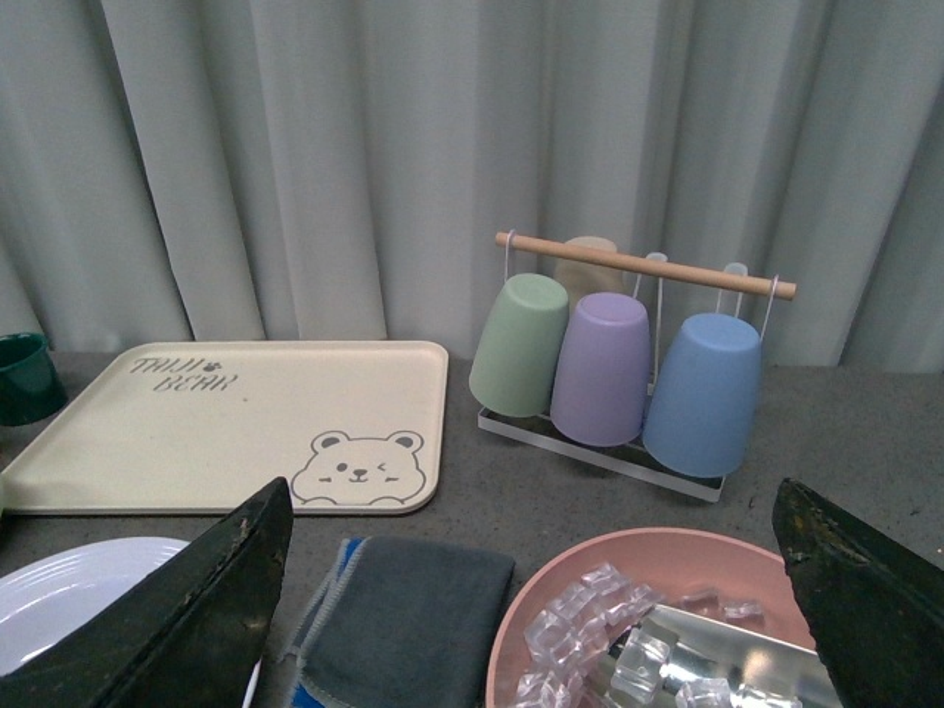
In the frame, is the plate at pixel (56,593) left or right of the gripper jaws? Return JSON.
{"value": "left"}
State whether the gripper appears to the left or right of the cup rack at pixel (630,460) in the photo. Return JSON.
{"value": "left"}
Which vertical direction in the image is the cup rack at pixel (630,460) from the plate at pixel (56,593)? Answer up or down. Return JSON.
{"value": "up"}
